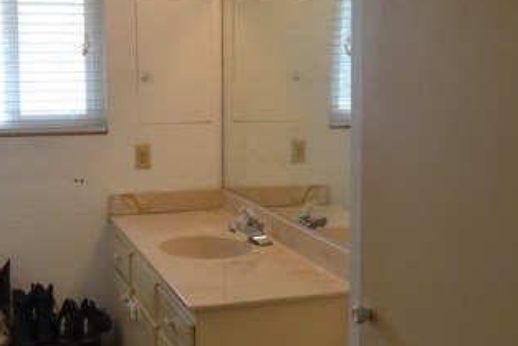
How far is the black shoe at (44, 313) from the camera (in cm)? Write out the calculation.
Edge pixels: (41, 283), (47, 344)
Real size across the view ≈ 26.0 cm
Size in pixels = √((47 − 41)² + (344 − 283)²) = 61 px
Focal length ≈ 720 px
Distance = focal length × real size / size in pixels = 720 × 26.0 / 61 = 306.9 cm
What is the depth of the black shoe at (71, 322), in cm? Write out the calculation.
Edge pixels: (70, 298), (70, 341)
Real size across the view ≈ 18.6 cm
Size in pixels = 341 − 298 = 43 px
Distance = focal length × real size / size in pixels = 720 × 18.6 / 43 = 311.4 cm
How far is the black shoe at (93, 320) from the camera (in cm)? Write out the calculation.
Edge pixels: (86, 298), (86, 338)
Real size across the view ≈ 17.5 cm
Size in pixels = 338 − 298 = 40 px
Distance = focal length × real size / size in pixels = 720 × 17.5 / 40 = 315.0 cm
